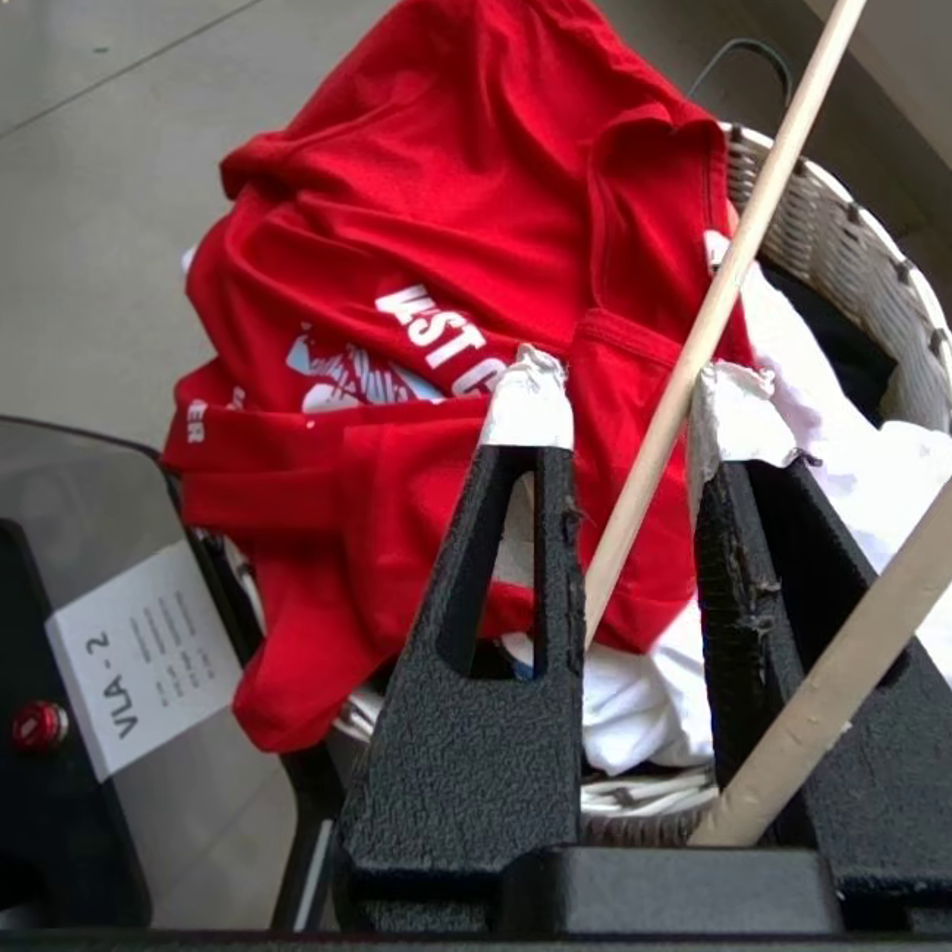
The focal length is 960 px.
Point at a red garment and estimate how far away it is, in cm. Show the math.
Pixel: (483, 198)
Endpoints: (215, 528), (691, 103)
Apparent size = √((691 − 215)² + (528 − 103)²) = 638 px
Actual size ≈ 30.8 cm
Depth = focal length × actual size / apparent size = 960 × 30.8 / 638 = 46.3 cm
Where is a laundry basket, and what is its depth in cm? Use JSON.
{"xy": [829, 245], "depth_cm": 50.1}
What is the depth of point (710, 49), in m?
0.939
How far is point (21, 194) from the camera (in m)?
1.004
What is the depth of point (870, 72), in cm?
81.3
